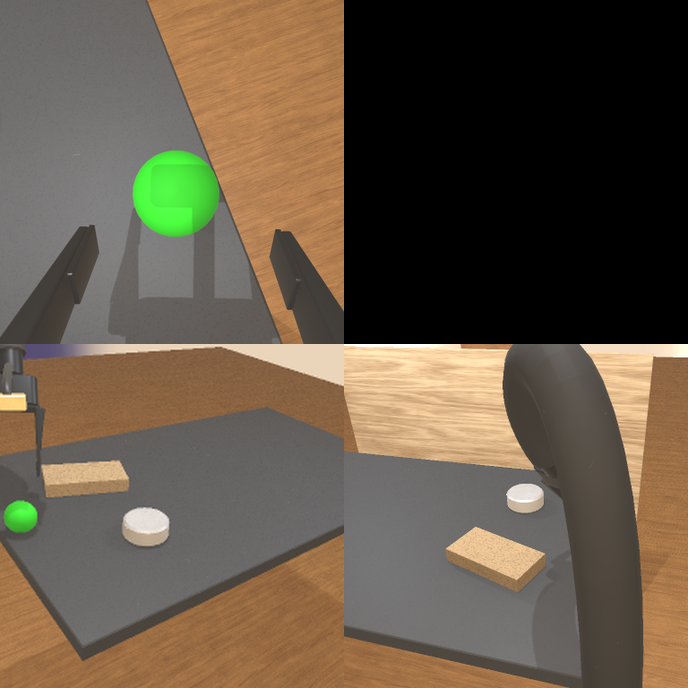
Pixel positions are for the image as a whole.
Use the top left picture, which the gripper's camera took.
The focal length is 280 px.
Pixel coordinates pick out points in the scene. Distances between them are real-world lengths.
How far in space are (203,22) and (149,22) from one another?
998mm

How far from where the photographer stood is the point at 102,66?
0.234 m

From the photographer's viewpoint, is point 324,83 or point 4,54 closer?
point 4,54

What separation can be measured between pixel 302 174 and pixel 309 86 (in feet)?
1.124

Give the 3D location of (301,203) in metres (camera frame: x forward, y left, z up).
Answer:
(0.997, -0.461, -0.113)

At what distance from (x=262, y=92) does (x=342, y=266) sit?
679 millimetres

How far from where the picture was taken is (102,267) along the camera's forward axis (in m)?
0.210

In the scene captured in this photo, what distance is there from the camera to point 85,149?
8.80 inches

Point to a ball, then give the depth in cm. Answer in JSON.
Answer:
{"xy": [175, 194], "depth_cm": 16.0}

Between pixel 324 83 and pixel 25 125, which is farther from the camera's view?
pixel 324 83

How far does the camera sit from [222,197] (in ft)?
0.707

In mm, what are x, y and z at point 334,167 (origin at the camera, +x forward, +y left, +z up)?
(1015, -593, 17)

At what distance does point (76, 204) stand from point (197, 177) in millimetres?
104

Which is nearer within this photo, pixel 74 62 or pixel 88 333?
pixel 88 333

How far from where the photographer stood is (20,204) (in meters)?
0.218

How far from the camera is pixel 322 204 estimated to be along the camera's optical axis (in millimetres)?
995

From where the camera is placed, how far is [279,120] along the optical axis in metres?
1.046

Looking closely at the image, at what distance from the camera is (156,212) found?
0.164 metres
